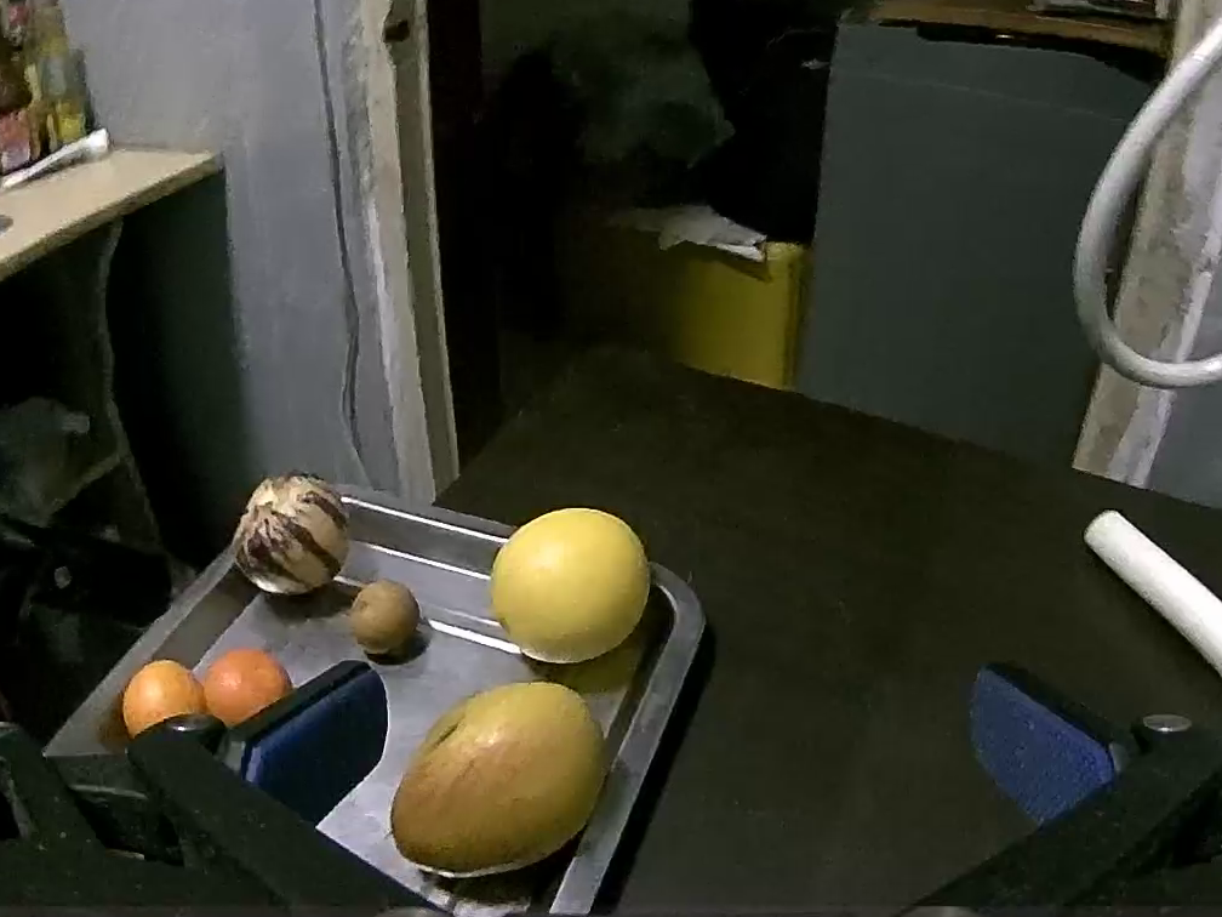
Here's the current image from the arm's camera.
**Question:** To set a sponge in the opposite half of the image from the part of the grey cabinet at (x=960, y=223), should the robot put it in the left or right half?
**Answer:** left

**Question:** For a vector drawn from the striped melon to the mango in image coordinates, does its horizontal component point right or left?
**Answer:** right

**Question:** Where would the grey cabinet at (x=960, y=223) land, bottom or top, once the image is given a quarter-turn counterclockwise?
**Answer:** top

